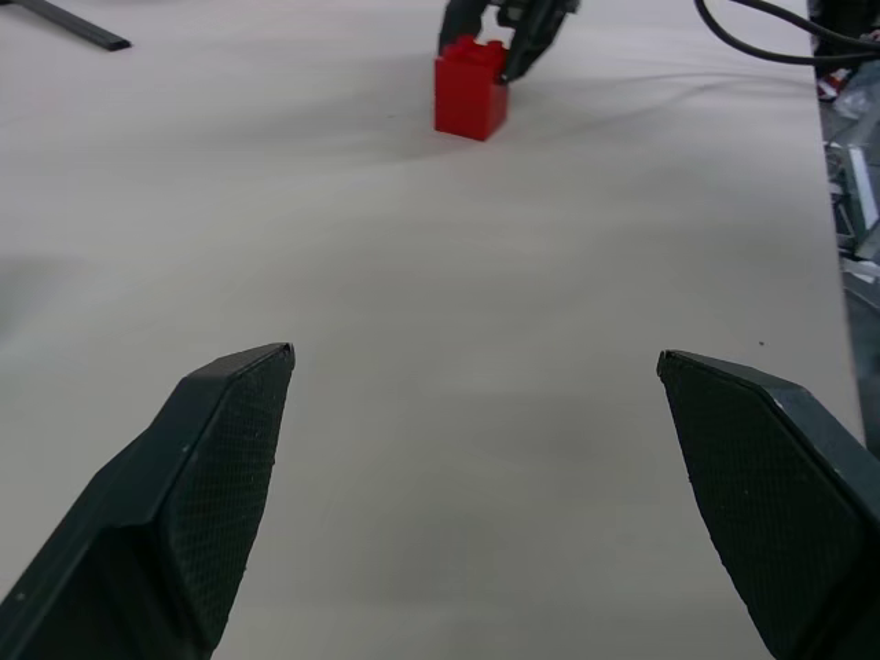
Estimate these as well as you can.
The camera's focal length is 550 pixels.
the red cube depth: 276 millimetres
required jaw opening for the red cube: 39 millimetres
